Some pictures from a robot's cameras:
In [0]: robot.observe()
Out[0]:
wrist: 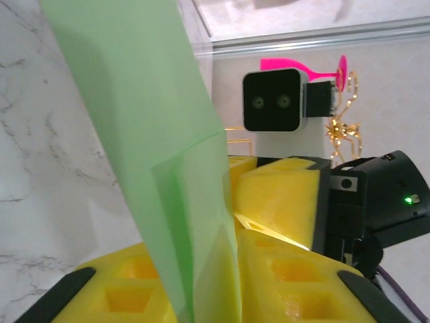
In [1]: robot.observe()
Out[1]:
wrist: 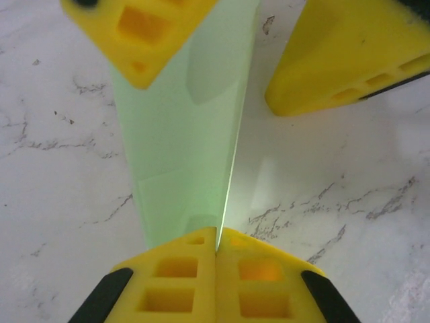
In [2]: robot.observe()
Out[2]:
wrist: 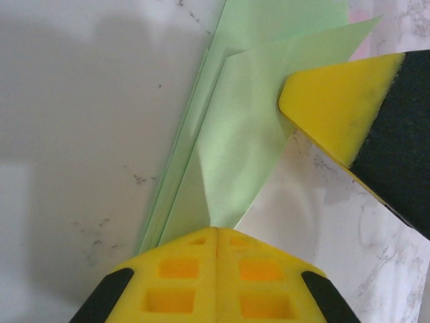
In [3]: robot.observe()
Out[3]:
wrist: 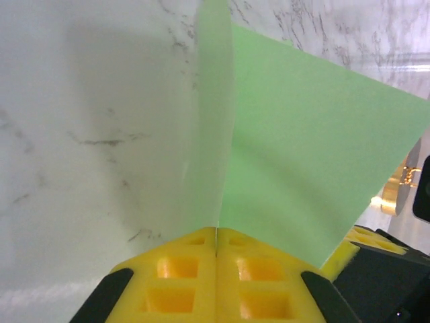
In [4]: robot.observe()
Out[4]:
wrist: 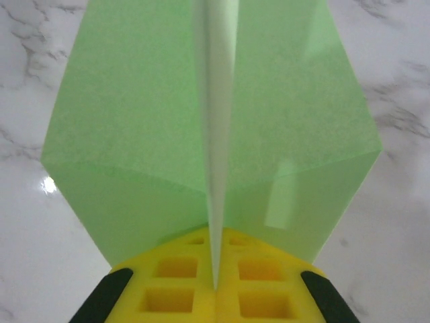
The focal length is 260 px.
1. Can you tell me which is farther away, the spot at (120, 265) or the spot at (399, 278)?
The spot at (399, 278) is deeper.
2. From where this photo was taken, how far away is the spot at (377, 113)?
14.5 cm from the camera.
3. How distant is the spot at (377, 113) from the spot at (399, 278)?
Straight line: 9.4 cm.
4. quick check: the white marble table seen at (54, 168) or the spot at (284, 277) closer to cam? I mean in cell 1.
That's the spot at (284, 277).
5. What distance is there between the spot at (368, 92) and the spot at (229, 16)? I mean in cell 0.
Just about 40.6 cm.
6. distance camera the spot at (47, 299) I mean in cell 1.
It's about 9.9 cm away.
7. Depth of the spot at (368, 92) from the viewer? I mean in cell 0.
Close to 67.6 cm.
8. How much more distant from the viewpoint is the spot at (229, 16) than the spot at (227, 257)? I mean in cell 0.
55.9 cm, approximately.
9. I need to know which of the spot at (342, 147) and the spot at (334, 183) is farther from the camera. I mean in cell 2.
The spot at (334, 183) lies farther out.
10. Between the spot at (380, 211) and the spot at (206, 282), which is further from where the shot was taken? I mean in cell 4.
I think the spot at (380, 211).
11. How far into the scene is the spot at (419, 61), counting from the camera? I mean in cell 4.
It's about 14.7 cm away.
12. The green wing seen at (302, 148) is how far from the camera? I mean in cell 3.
Looks like 9.0 cm.
